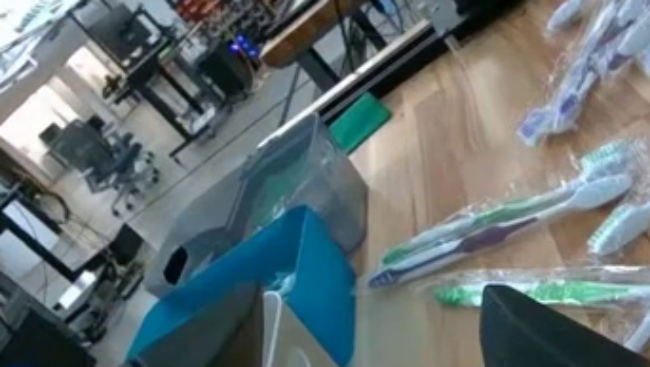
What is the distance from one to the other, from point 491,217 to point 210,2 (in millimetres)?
4019

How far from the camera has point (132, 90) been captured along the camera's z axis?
429.9cm

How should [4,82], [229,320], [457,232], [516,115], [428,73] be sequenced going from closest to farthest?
[229,320]
[457,232]
[516,115]
[428,73]
[4,82]

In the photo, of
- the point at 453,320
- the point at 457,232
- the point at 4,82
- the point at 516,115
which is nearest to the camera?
the point at 453,320

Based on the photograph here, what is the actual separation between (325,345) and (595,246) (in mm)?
160

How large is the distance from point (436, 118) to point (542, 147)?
0.468ft

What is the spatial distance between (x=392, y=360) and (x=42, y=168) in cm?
416.8

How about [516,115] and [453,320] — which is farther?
[516,115]

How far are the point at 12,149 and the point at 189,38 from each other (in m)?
1.354

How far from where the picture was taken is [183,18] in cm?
415.5

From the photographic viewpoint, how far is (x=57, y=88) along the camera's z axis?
429.0 centimetres

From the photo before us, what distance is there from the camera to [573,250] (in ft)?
0.993

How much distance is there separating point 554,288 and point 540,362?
0.735ft

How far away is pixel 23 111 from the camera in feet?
13.590

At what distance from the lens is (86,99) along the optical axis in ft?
14.217

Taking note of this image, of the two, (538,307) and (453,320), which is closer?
(538,307)

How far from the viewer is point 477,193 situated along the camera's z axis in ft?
1.299

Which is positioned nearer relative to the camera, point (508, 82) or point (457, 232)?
point (457, 232)

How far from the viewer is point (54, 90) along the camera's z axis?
427.8cm

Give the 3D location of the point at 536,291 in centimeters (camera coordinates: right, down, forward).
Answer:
(10.3, 5.3, 29.5)

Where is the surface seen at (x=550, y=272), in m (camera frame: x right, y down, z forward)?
(0.111, 0.044, 0.301)

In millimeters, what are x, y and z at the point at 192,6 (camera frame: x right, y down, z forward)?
(-870, -1165, 4124)

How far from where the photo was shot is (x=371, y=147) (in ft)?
1.871
